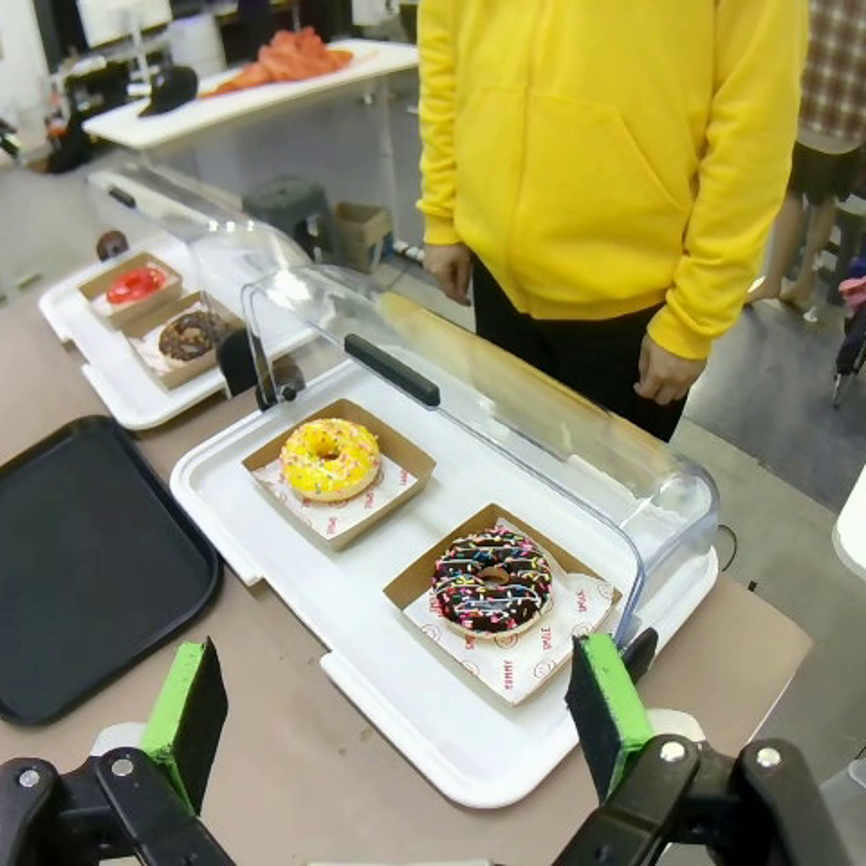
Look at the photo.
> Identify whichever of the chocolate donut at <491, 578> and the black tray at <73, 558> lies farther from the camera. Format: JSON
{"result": "black tray"}
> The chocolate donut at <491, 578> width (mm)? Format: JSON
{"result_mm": 90}
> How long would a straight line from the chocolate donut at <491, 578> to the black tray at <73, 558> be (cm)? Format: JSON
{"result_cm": 41.2}
